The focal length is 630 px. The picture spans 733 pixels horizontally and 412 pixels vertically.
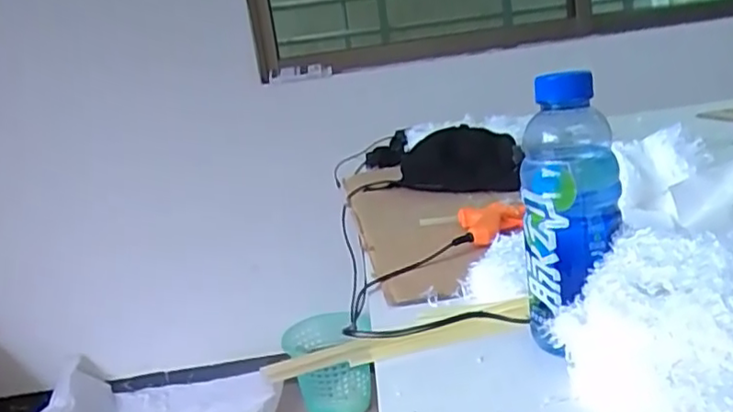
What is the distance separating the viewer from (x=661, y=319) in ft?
1.243

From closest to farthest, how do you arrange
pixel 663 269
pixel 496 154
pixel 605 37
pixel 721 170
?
pixel 663 269 < pixel 721 170 < pixel 496 154 < pixel 605 37

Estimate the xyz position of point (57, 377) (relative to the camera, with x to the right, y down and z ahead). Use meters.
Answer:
(-1.092, 0.605, 2.241)

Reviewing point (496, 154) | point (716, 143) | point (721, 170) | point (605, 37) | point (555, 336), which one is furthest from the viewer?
point (605, 37)

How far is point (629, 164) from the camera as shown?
2.099 feet

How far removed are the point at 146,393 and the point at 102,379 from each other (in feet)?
0.615

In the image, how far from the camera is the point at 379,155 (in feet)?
5.336

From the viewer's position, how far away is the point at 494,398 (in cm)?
43.7

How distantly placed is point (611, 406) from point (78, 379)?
2288 millimetres

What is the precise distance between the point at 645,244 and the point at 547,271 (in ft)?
0.244

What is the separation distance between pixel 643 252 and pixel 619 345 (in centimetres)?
6.6

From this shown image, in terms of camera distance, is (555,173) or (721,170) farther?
(721,170)

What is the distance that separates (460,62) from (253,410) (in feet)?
4.740

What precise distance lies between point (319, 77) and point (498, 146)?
1.588 m

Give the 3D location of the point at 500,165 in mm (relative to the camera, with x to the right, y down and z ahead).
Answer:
(225, -67, 1066)

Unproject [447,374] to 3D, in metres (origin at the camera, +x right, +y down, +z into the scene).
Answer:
(0.063, 0.130, 0.490)

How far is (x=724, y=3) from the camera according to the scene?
2504 mm

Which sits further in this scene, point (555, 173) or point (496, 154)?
point (496, 154)

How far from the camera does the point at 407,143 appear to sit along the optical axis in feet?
4.753

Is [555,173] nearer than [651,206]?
Yes

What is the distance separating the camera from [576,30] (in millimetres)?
2486

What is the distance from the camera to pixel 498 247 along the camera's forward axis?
0.629 m

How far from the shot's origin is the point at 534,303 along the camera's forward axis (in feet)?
1.653
